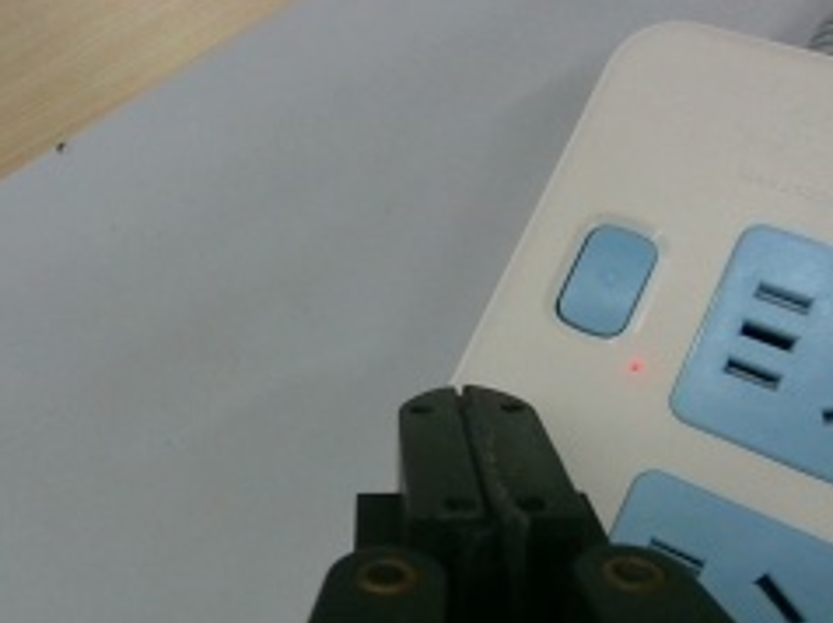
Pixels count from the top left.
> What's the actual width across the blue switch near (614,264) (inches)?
0.4 in
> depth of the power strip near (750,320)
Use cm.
11.3 cm
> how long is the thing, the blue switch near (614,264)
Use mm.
18 mm
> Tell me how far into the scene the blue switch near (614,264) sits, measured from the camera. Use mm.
120 mm
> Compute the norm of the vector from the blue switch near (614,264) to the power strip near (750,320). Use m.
0.022 m
